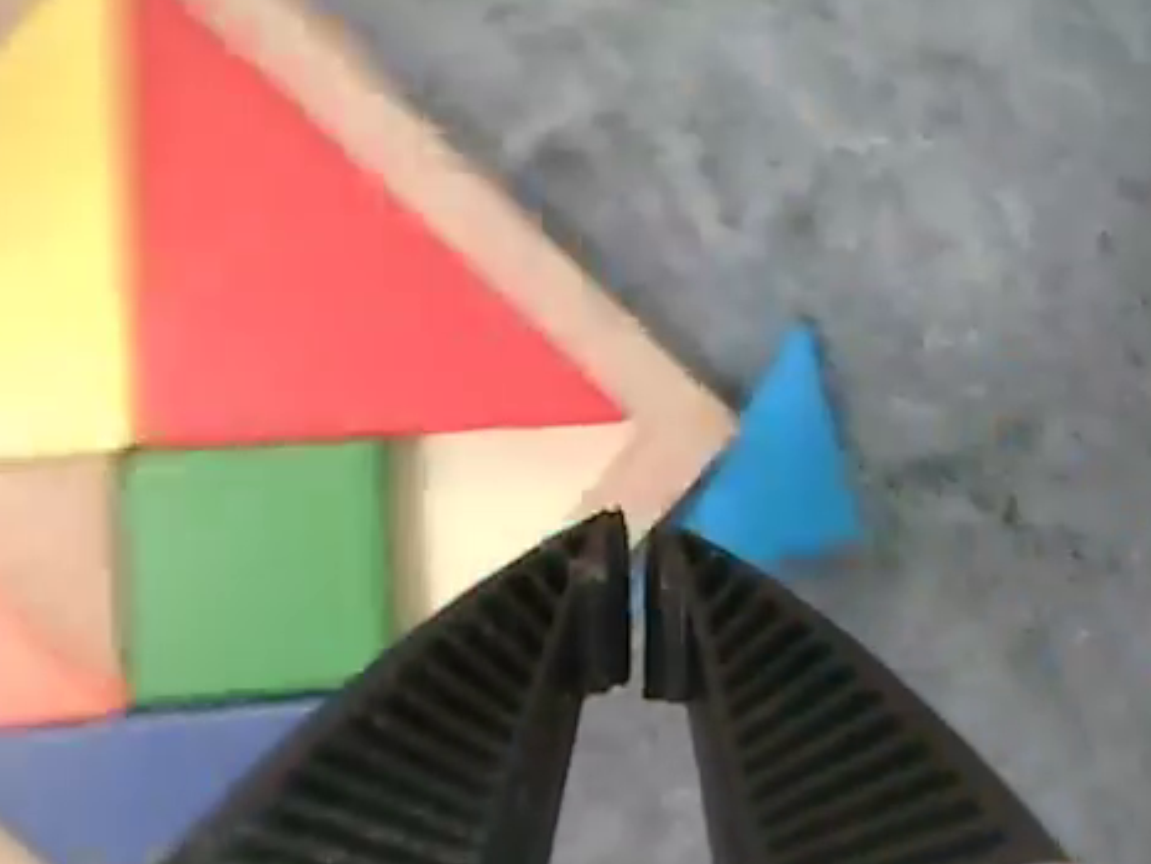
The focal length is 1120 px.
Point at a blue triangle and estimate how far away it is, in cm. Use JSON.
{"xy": [773, 479], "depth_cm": 17.2}
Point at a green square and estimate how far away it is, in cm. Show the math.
Pixel: (251, 565)
Edges: (120, 581), (392, 567)
Apparent span = sqrt((392 - 120)^2 + (581 - 567)^2) = 272 px
Actual span ≈ 3.6 cm
Depth = focal length * actual span / apparent span = 1120 * 3.6 / 272 = 14.8 cm
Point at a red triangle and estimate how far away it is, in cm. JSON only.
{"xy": [308, 273], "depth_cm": 15.8}
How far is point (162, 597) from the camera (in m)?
0.156
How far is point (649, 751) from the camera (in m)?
0.181
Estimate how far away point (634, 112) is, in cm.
17.4
